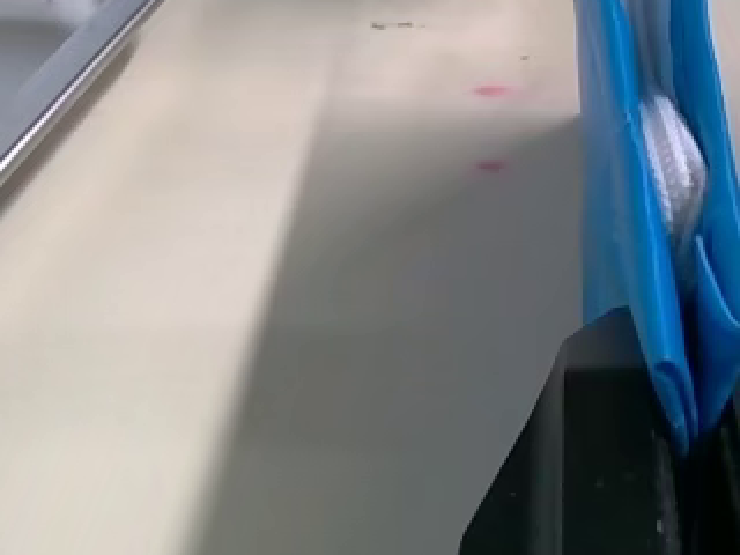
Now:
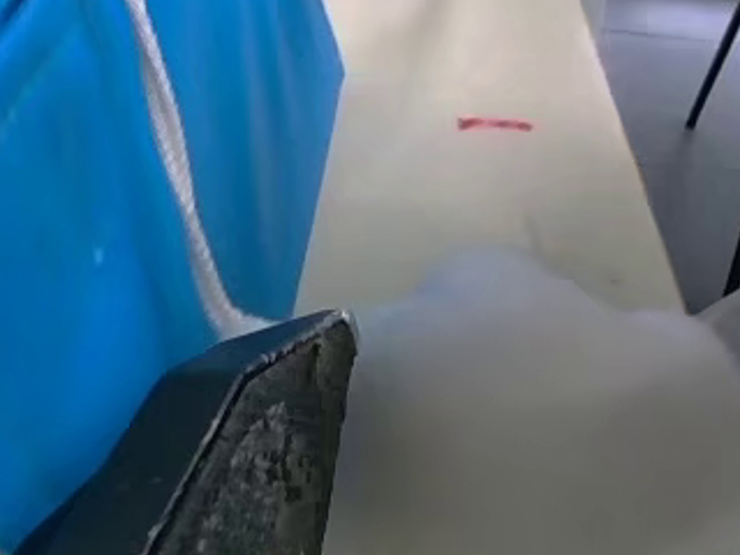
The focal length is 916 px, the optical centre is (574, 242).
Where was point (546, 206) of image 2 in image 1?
out of view
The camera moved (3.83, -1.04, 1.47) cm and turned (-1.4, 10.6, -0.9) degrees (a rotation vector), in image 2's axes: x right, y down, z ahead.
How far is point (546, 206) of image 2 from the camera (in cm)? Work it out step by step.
Match in image 1: out of view, so can't triangulate
Depth ≈ 22.2 cm
